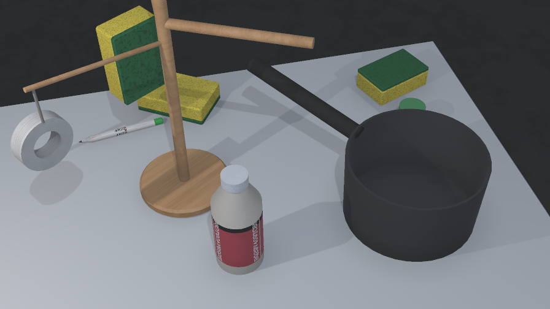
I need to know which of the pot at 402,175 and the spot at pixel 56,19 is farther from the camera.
The spot at pixel 56,19

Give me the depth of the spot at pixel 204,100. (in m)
1.037 metres

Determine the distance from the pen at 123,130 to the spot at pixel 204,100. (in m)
0.121 metres

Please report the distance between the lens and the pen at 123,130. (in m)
1.025 metres

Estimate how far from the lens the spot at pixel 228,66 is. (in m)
2.173 metres

